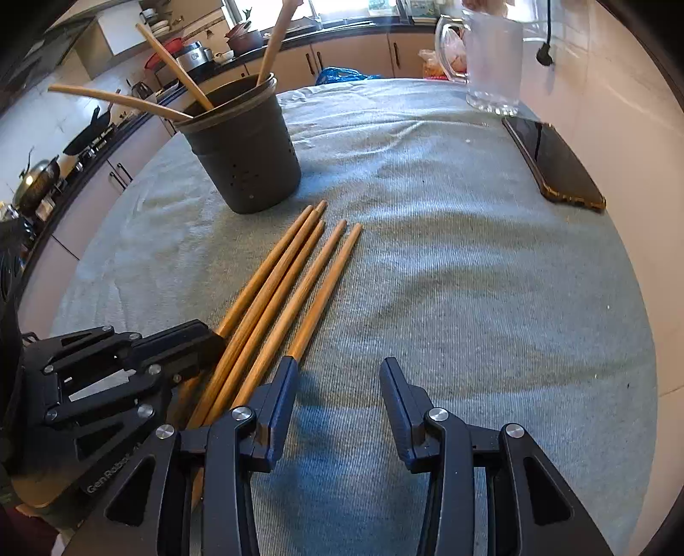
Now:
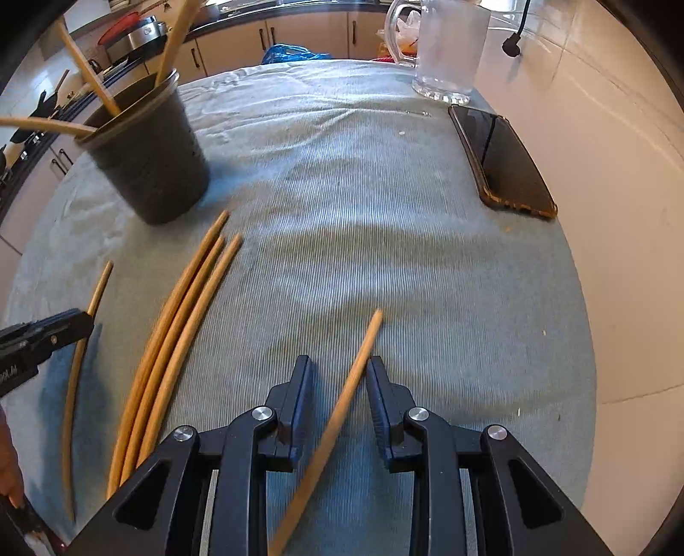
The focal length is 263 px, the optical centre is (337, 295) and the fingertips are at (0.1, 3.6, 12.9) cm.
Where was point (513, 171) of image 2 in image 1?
[566, 171]
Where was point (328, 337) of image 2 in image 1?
[430, 303]
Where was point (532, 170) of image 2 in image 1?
[581, 170]
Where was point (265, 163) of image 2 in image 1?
[353, 164]
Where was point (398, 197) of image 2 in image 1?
[476, 193]
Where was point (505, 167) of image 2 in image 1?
[559, 168]
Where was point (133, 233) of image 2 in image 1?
[224, 221]
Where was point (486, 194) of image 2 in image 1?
[546, 189]
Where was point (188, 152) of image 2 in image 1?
[285, 149]
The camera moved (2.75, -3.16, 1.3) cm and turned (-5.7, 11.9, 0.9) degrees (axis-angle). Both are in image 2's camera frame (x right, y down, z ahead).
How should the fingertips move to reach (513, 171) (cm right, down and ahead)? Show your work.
Same point in image 1: (566, 171)
Lens distortion: too large to triangulate
Depth by eye ≈ 17.5 cm
Right of the camera ≈ 15.7 cm
Down from the camera ≈ -11.0 cm
From the fingertips = (right, down, depth) - fingertips = (15.7, -11.0, 17.5) - (0.1, 3.6, 12.9) = (15.6, -14.6, 4.6) cm
Is that point where the fingertips would close? no
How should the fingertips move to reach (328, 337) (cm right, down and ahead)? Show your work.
Same point in image 1: (430, 303)
Lens distortion: small
With the camera's turn undone = (430, 303) rotated by (5.7, -11.9, -0.9) degrees = (372, 276)
Parallax in y = 276 - 337 = -61 px
Pixels from centre = 276 - 295 = -19 px
Depth = (focal length · move down - pixels from centre · move ahead) / parallax = (263 · (-3.16) - (-19) · 1.3) / (-61) = (-831.08 - (-24.7)) / (-61) = -806.38 / (-61) = 13.2 cm
Right of the camera = (x - centre x) · depth / focal length = (328 - 337) · 13.2 / 263 = -0.5 cm
Down from the camera = (y - centre y) · depth / focal length = (337 - 295) · 13.2 / 263 = 2.1 cm
From the fingertips = (right, down, depth) - fingertips = (-0.5, 2.1, 13.2) - (0.1, 3.6, 12.9) = (-0.6, -1.5, 0.3) cm
Is that point where the fingertips would close? maybe
